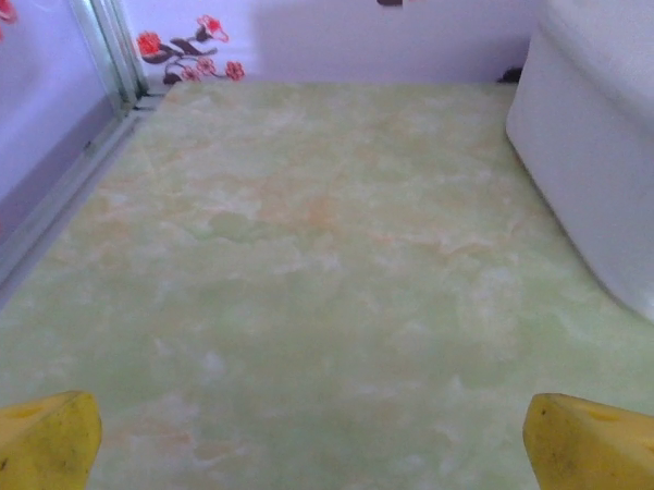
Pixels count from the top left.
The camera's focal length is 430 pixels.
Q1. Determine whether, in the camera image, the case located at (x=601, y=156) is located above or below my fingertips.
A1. Above.

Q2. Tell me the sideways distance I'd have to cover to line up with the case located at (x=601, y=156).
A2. Right: 14.9 cm.

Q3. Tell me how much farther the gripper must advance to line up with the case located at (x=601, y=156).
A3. 15.0 cm.

